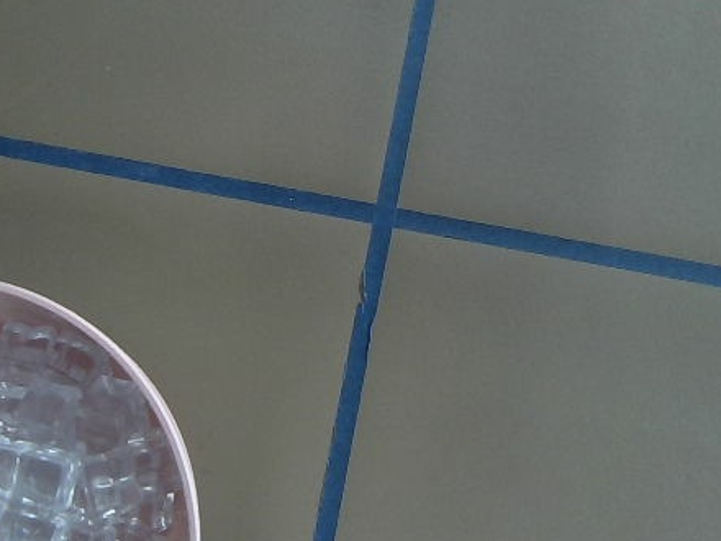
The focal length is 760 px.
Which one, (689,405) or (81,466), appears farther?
(689,405)

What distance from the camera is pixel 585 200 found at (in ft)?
1.255

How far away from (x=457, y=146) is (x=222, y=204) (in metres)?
0.122

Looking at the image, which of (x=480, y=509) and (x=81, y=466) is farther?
(x=480, y=509)

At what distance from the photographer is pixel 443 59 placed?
0.385m

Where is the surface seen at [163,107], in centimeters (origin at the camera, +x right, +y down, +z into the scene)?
(-10.1, -8.3, 38.1)

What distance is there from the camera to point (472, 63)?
0.385 m

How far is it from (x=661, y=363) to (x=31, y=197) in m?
0.324

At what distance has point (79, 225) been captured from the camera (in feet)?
1.233

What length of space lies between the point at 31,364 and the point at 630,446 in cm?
28.2

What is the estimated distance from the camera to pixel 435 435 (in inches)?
14.72

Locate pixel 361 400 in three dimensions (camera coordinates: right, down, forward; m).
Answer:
(0.000, 0.064, 0.374)

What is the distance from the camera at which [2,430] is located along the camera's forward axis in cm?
31.9

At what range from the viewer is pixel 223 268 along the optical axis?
14.81 inches

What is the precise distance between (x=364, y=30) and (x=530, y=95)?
90 millimetres

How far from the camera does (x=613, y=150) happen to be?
15.13 inches

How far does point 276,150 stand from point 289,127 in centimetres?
1.3

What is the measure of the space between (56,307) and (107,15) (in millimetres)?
179

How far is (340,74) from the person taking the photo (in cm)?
38.4

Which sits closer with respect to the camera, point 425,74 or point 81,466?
point 81,466

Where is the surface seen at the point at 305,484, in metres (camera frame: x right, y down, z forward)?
(-0.027, 0.104, 0.371)
